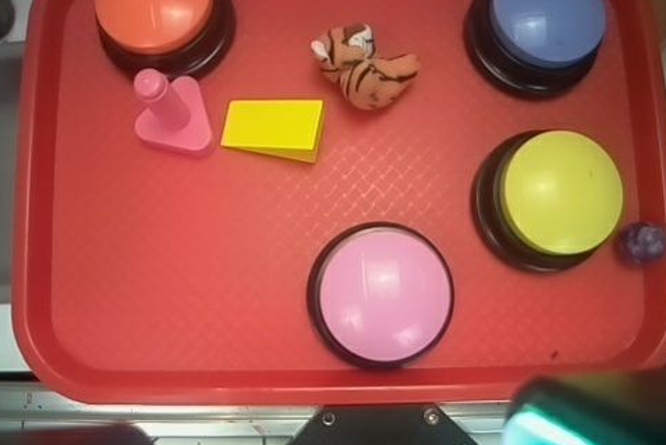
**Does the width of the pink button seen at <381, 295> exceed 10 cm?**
No

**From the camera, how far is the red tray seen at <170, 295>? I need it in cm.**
28.4 cm

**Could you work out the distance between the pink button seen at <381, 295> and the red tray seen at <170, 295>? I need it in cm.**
13.2 cm

